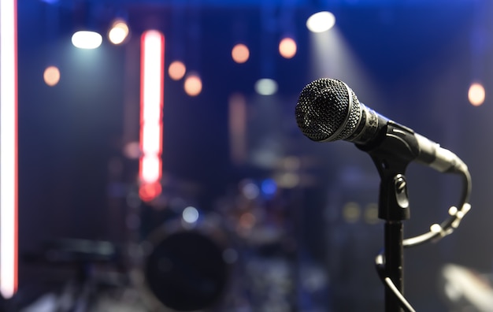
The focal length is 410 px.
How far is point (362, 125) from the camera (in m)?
0.906
